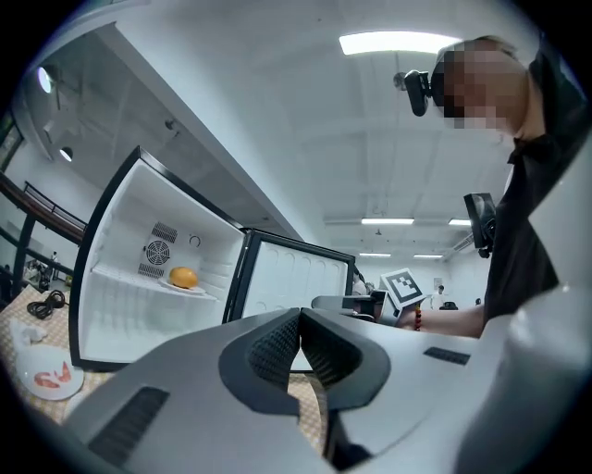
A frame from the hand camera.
please estimate depth for the orange bun located at (x=183, y=277)
[feet] -> 1 ft
Which is farther out, the spot at (x=375, y=214) or the spot at (x=376, y=267)? -> The spot at (x=376, y=267)
checking depth order, the spot at (x=305, y=221) or the spot at (x=237, y=217) nearer the camera? -> The spot at (x=305, y=221)
How far is it from the spot at (x=320, y=236) over to the spot at (x=305, y=221)? [feet] -> 4 ft
How far into the scene is the spot at (x=320, y=236), counting from the camera? [feet] -> 15 ft
farther from camera: the spot at (x=329, y=304) or the spot at (x=228, y=220)? -> The spot at (x=228, y=220)
